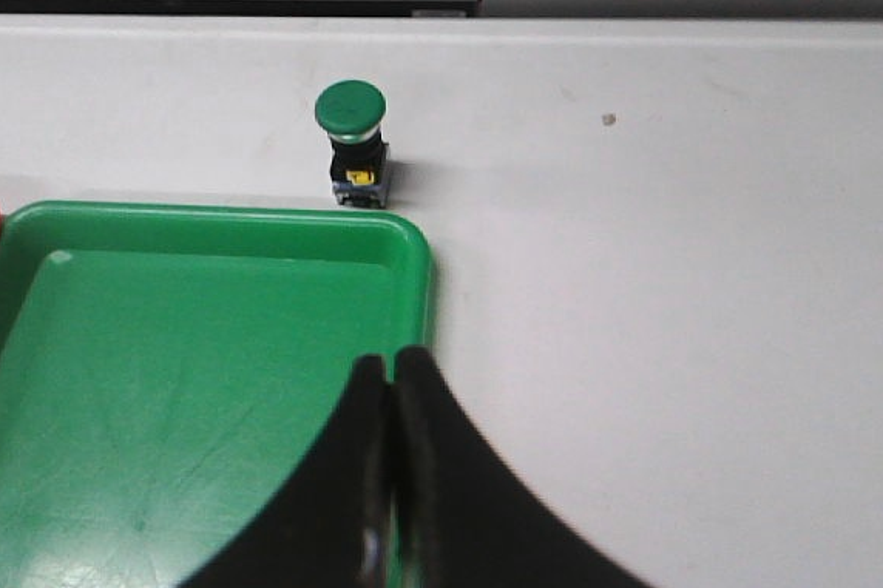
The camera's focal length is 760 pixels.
Query: Is the gripper currently to the right of the green button, so that it must move left? Return a boolean.
Result: true
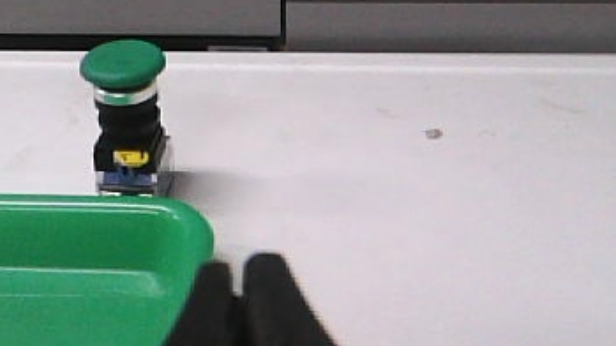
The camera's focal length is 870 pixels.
Query: Is the gripper currently to the right of the green button, so that it must move left? Return a boolean.
Result: true
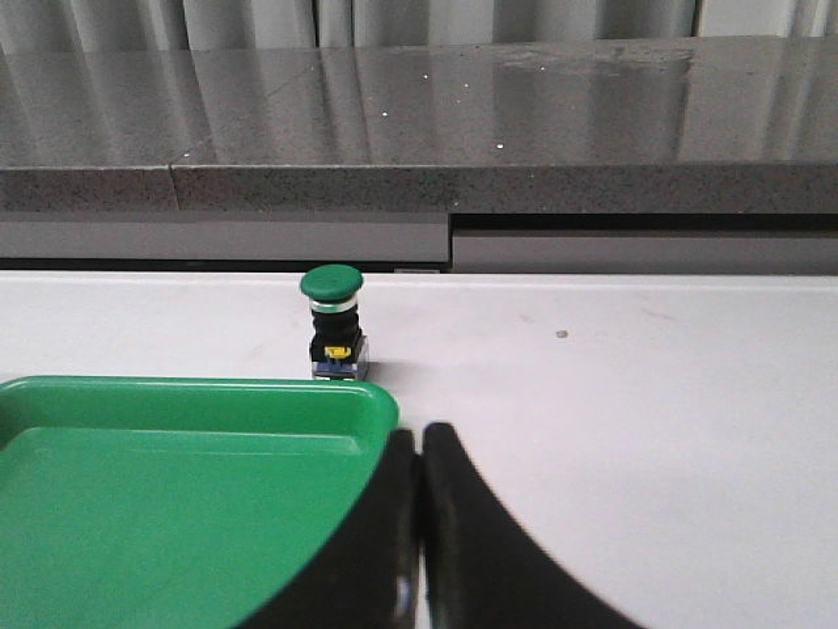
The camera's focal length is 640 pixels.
Query: Is the gripper currently to the right of the green button, so that it must move left? Return a boolean.
Result: true
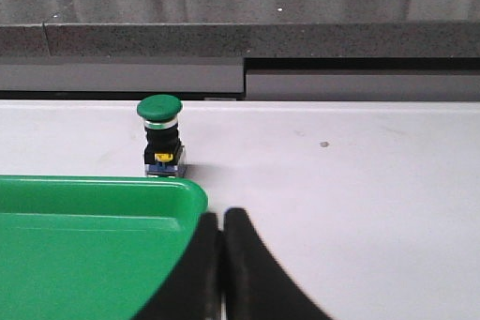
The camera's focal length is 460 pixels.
Query: Is the gripper currently to the right of the green button, so that it must move left? Return a boolean.
Result: true
